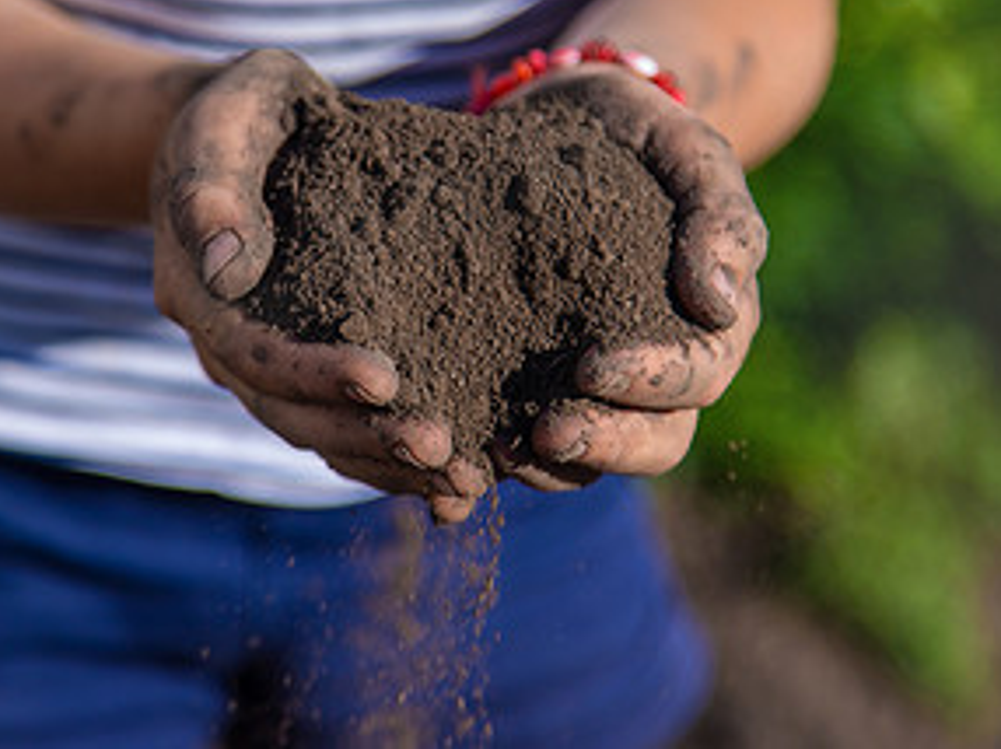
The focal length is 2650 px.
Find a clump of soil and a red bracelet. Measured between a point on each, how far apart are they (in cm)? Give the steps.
Clump of soil: pixel (467, 253), depth ≈ 67.0 cm
Red bracelet: pixel (561, 61), depth ≈ 71.8 cm
Difference across the image ≈ 5.8 cm
Depth difference = 71.8 − 67.0 = 4.8 cm
Total distance = √(difference across the image² + depth difference²) = √(5.8² + 4.8²) = 7.5 cm
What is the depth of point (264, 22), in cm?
76.0
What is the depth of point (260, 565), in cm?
79.3
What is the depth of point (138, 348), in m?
0.792
